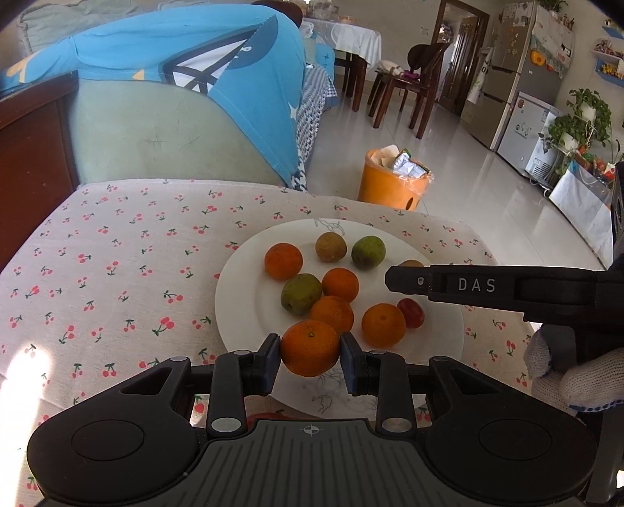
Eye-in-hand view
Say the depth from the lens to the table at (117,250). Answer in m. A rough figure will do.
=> 0.24 m
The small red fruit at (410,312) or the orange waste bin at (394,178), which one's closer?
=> The small red fruit
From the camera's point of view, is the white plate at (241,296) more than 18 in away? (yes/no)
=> No
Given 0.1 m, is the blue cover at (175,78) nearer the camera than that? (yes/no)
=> No
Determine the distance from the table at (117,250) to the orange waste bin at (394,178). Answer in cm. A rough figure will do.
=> 64 cm
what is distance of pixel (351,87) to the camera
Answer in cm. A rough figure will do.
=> 233 cm
